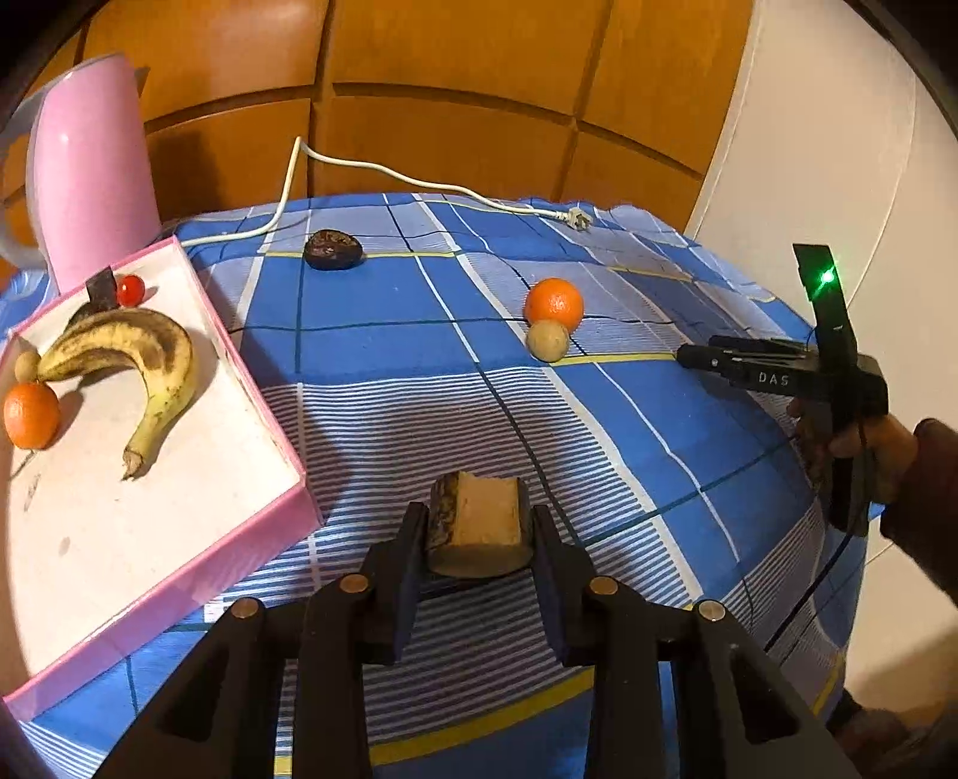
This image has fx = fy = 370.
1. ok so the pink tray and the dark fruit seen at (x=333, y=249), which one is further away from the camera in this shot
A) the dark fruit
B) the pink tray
A) the dark fruit
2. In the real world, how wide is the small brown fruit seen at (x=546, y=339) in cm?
2.6 cm.
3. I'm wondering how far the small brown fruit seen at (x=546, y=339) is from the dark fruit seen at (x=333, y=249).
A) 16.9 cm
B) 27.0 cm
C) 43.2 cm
A) 16.9 cm
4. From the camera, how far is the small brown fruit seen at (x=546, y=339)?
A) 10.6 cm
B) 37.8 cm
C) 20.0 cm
C) 20.0 cm
